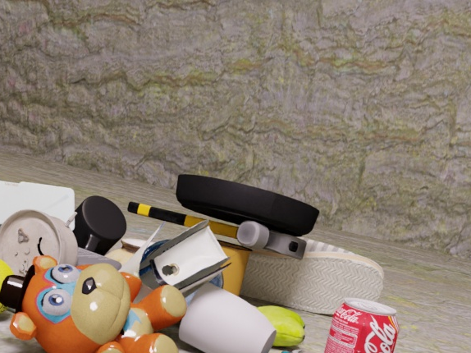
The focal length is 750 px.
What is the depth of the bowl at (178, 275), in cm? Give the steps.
Edges: (210, 229), (143, 307)
Real size ≈ 13.2 cm
Apparent size = √((210 − 143)² + (307 − 229)²) = 103 px
Depth = focal length × real size ÷ apparent size = 750 × 13.2 ÷ 103 = 96.1 cm
